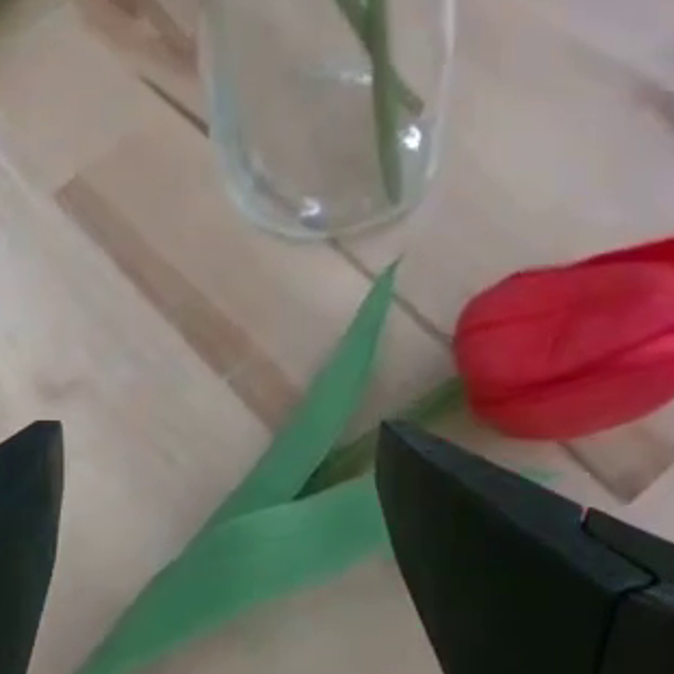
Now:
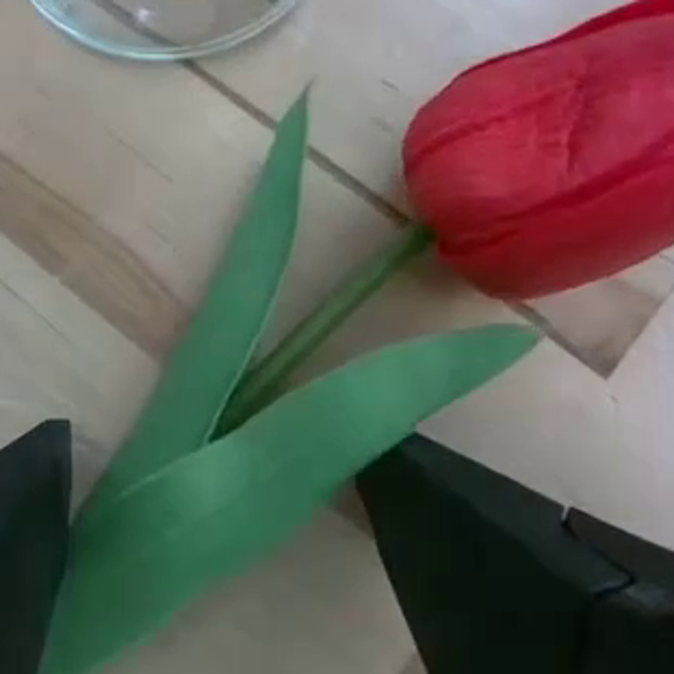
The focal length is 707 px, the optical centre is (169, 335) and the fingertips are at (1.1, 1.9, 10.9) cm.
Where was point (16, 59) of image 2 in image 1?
[213, 229]
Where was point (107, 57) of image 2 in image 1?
[273, 233]
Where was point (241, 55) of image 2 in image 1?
[370, 238]
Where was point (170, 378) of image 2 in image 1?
[272, 453]
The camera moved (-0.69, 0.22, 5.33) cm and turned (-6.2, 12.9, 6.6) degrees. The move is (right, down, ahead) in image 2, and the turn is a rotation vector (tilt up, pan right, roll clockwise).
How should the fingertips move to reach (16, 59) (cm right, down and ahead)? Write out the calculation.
Same point in image 1: (213, 229)
Lens distortion: small
With the camera's turn undone = (213, 229) rotated by (6.2, -12.9, -6.6) degrees = (34, 152)
Parallax in y = 152 - 59 = 93 px
Pixels from centre = 152 - 335 = -183 px
Depth = (focal length * move down - pixels from centre * move ahead) / parallax = (707 * 0.22 - (-183) * 5.33) / 93 = (155.54 - (-975.39)) / 93 = 1130.93 / 93 = 12.2 cm
Right of the camera = (x - centre x) * depth / focal length = (16 - 169) * 12.2 / 707 = -2.6 cm
Down from the camera = (y - centre y) * depth / focal length = (59 - 335) * 12.2 / 707 = -4.8 cm
From the fingertips = (right, down, depth) - fingertips = (-2.6, -4.8, 12.2) - (1.1, 1.9, 10.9) = (-3.7, -6.7, 1.3) cm
Between the fingers? no
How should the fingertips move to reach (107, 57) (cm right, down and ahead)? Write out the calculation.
Same point in image 1: (273, 233)
Lens distortion: small
With the camera's turn undone = (273, 233) rotated by (6.2, -12.9, -6.6) degrees = (97, 152)
Parallax in y = 152 - 57 = 95 px
Pixels from centre = 152 - 335 = -183 px
Depth = (focal length * move down - pixels from centre * move ahead) / parallax = (707 * 0.22 - (-183) * 5.33) / 95 = (155.54 - (-975.39)) / 95 = 1130.93 / 95 = 11.9 cm
Right of the camera = (x - centre x) * depth / focal length = (107 - 169) * 11.9 / 707 = -1.0 cm
Down from the camera = (y - centre y) * depth / focal length = (57 - 335) * 11.9 / 707 = -4.7 cm
From the fingertips = (right, down, depth) - fingertips = (-1.0, -4.7, 11.9) - (1.1, 1.9, 10.9) = (-2.1, -6.6, 1.0) cm
Between the fingers? no
